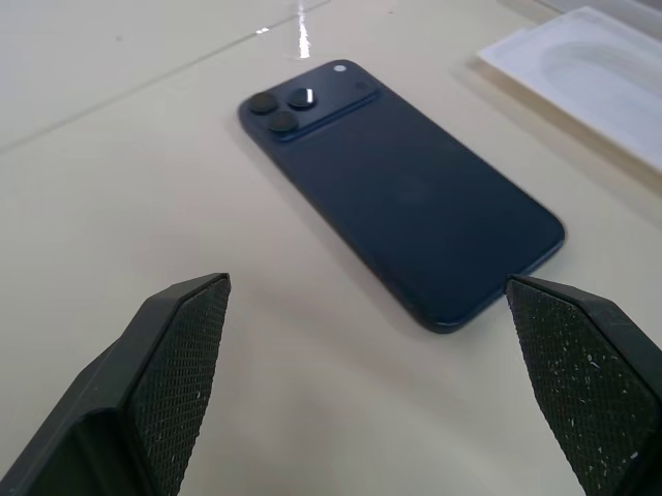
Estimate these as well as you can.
**Question:** How far off is the surface at <552, 251> from whoever took this picture, in m?
**Answer:** 0.160

**Question:** Give the depth of the surface at <287, 191> relative to the camera. (Unit: m)
**Answer:** 0.195

**Question:** How much distance separates the camera from the surface at <181, 461>, in m?
**Answer:** 0.071

